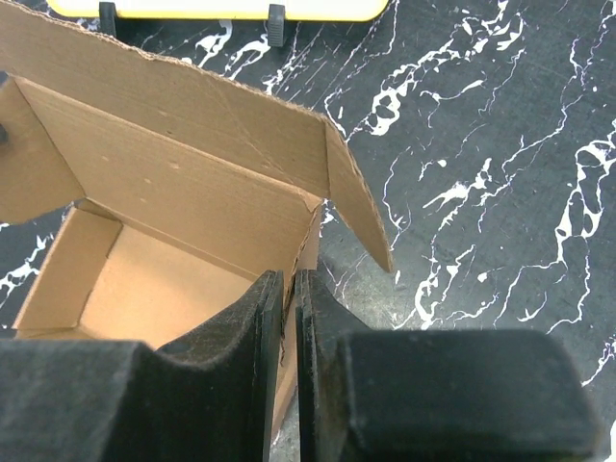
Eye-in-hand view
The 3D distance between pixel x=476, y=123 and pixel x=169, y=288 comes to 10.6 inches.
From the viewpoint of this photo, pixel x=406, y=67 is 12.3 inches away.
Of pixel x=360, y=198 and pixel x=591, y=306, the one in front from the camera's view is pixel x=360, y=198.
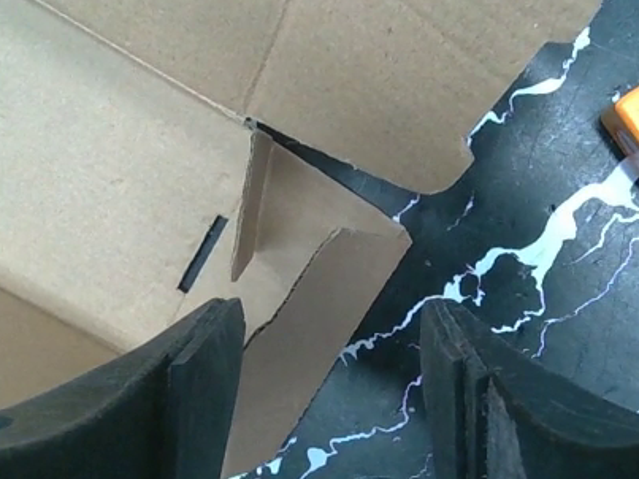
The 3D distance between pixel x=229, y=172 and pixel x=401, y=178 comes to 3.2 inches.
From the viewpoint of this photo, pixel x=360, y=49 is 4.9 inches away.
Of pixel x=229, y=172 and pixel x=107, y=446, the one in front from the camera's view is pixel x=107, y=446.
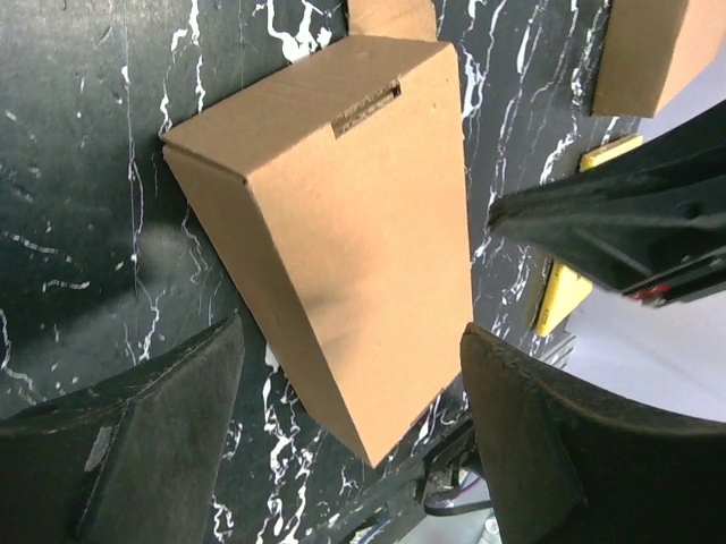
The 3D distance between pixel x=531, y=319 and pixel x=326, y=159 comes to 17.5 inches.
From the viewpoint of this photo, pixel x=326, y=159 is 5.1 inches away.
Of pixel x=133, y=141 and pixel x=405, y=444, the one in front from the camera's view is pixel x=133, y=141.
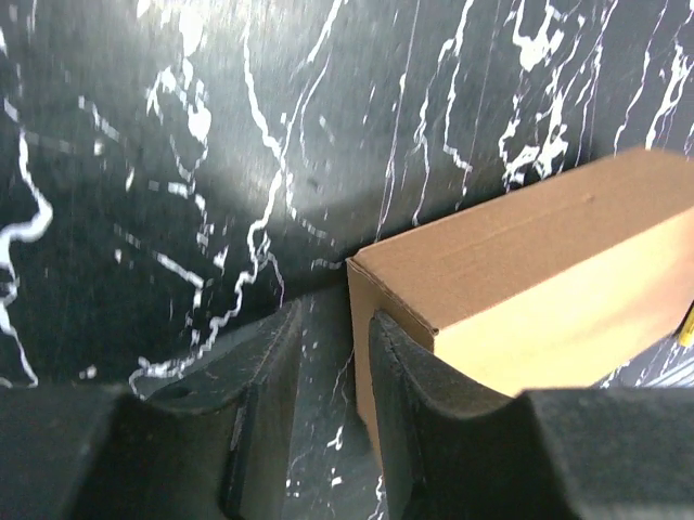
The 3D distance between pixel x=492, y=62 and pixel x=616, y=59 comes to 3.3 inches.
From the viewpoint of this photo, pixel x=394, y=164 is 6.1 inches away.
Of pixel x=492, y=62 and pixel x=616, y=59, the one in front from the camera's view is pixel x=492, y=62.
